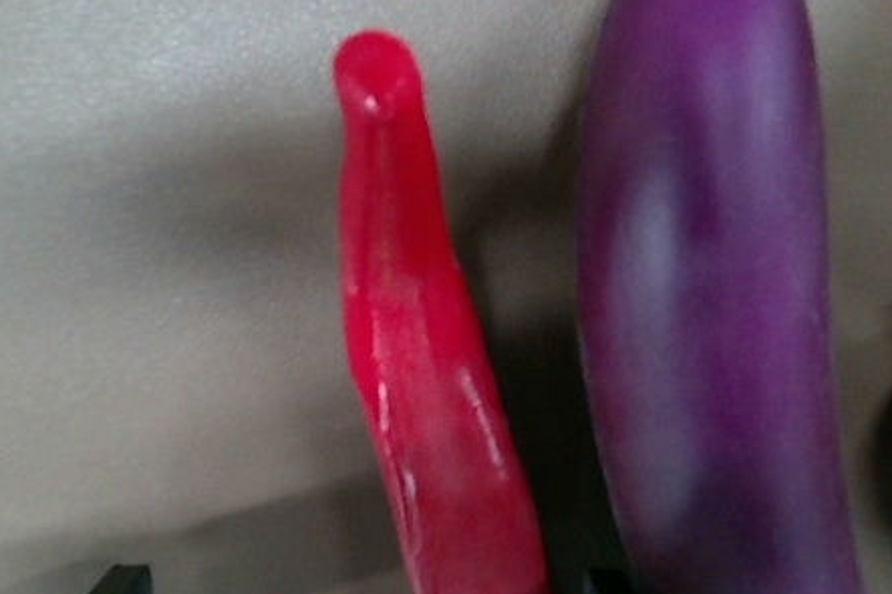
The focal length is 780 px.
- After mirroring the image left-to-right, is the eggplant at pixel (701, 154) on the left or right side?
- left
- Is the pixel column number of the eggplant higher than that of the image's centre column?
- yes
